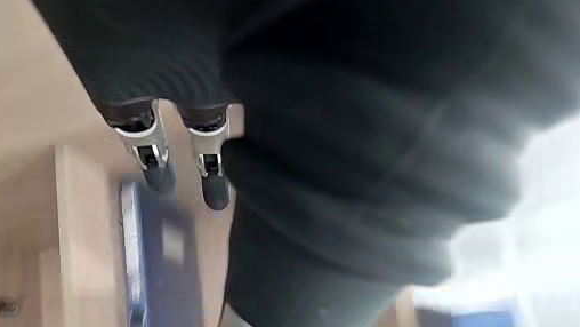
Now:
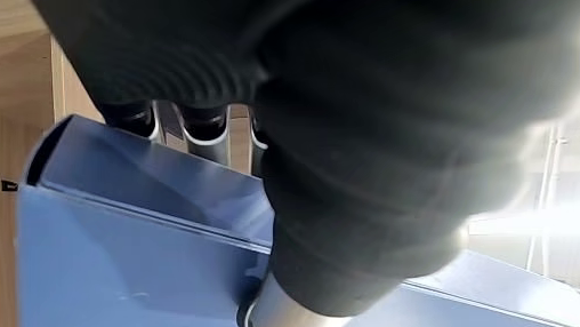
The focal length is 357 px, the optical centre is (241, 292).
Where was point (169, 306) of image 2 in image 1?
hidden
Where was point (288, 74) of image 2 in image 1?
on the gripper
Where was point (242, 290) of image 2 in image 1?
moved
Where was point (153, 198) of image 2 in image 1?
moved
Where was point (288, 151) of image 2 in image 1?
on the gripper
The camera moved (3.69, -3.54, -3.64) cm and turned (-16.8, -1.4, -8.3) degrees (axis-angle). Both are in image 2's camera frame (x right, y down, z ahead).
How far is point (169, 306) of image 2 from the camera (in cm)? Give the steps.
In image 1: hidden, so can't triangulate
Estimated depth ≈ 11.7 cm
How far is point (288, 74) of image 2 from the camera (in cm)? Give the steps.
In image 1: it moves with the camera, so can't triangulate
Estimated depth ≈ 5.4 cm
